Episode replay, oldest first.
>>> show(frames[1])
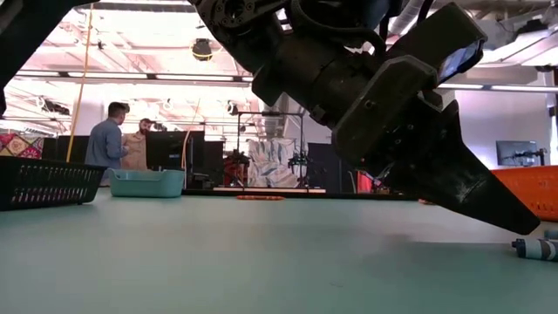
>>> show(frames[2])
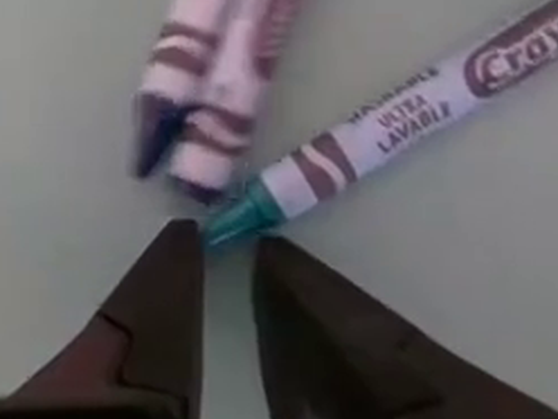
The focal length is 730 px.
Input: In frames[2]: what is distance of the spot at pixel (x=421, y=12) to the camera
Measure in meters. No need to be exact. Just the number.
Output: 0.10
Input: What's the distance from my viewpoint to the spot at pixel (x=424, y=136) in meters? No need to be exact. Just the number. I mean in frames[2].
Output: 0.10
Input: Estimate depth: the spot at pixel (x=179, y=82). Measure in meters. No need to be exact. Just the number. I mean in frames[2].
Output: 0.10
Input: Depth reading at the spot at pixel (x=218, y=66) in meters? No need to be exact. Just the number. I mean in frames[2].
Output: 0.10
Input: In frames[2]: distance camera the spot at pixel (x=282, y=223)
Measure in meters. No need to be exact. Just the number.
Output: 0.10
